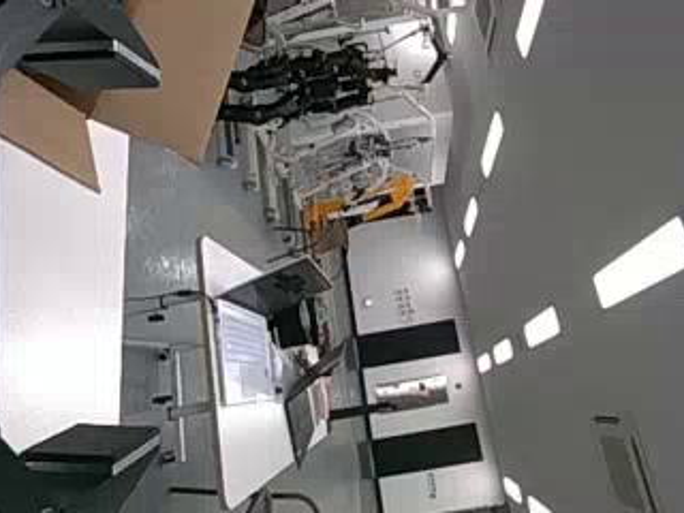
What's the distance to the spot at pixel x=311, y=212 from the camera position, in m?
6.733
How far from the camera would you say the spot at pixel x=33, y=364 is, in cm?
40.3
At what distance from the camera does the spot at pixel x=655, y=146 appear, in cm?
247.7
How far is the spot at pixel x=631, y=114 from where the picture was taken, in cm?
265.7
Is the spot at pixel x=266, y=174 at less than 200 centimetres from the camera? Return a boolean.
False
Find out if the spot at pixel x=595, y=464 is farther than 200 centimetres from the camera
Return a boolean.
True
